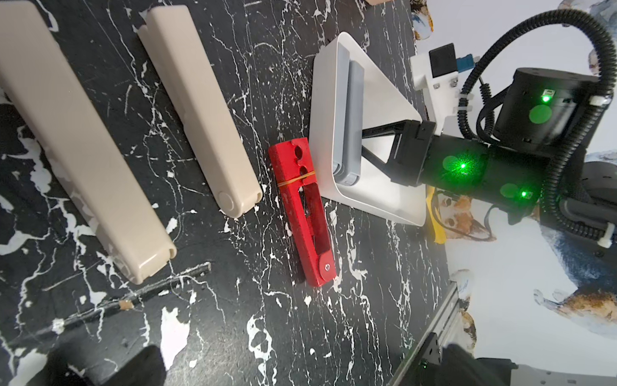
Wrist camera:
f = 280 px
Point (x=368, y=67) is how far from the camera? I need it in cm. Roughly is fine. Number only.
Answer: 38
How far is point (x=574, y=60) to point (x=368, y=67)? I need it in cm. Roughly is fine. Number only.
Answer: 44
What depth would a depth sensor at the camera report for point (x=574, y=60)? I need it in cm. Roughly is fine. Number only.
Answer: 53
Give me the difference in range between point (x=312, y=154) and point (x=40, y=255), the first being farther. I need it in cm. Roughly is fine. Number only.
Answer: 16
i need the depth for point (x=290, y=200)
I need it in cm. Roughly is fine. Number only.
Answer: 28
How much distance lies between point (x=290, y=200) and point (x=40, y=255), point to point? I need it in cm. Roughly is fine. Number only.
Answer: 18
